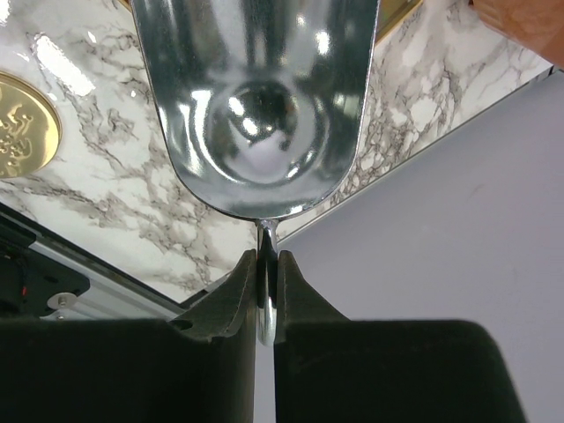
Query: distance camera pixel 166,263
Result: Approx. 0.440 m.
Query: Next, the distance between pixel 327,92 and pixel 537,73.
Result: Approx. 0.569 m.
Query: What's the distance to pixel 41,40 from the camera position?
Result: Approx. 0.233 m.
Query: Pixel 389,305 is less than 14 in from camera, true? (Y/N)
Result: N.
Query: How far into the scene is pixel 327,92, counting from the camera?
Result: Approx. 0.115 m.
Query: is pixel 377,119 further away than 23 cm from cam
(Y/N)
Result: Y.
